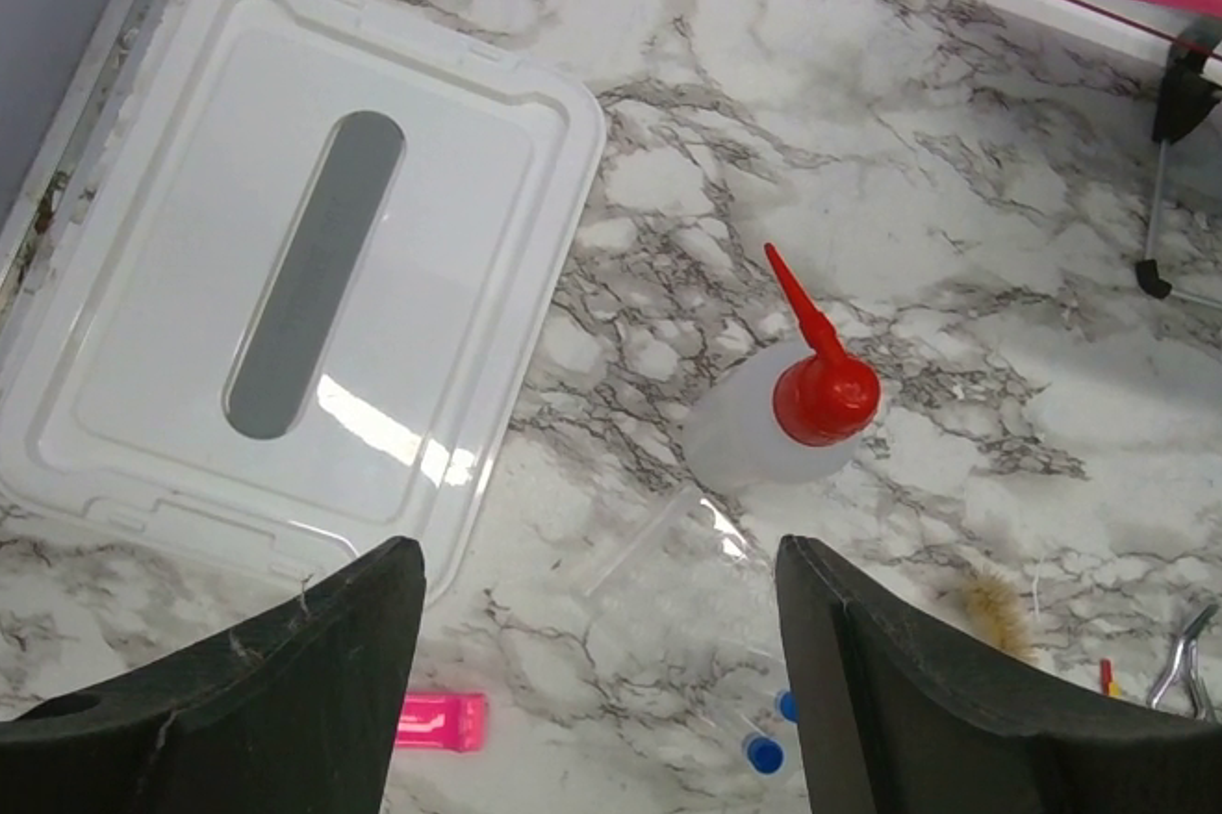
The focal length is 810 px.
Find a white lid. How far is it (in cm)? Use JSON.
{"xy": [267, 369], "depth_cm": 37.2}
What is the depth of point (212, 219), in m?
0.376
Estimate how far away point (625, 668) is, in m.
0.398
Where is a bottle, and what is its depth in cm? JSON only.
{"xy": [776, 425], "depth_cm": 31.0}
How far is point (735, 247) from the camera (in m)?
0.435
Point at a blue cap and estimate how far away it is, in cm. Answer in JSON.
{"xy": [764, 753], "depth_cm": 31.6}
